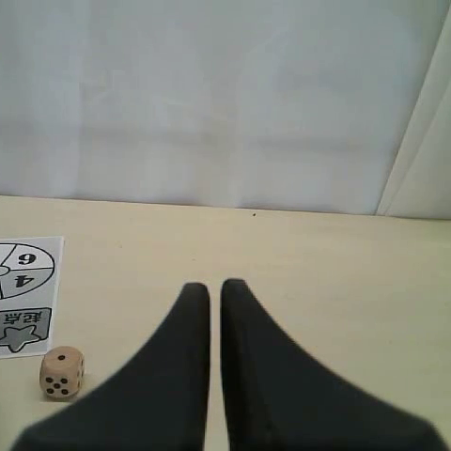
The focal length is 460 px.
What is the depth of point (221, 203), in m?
0.735
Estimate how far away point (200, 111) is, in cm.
66.5
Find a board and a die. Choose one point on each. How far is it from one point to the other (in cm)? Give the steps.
Board: at (16, 272), depth ~ 53.0 cm
Die: at (62, 365), depth ~ 36.6 cm
Offset across the image ~ 11.2 cm
Depth offset = 53.0 - 36.6 = 16.4 cm
Distance = sqrt(offset across the image**2 + depth offset**2) = sqrt(11.2**2 + 16.4**2) = 19.9 cm
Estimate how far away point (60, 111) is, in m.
0.666
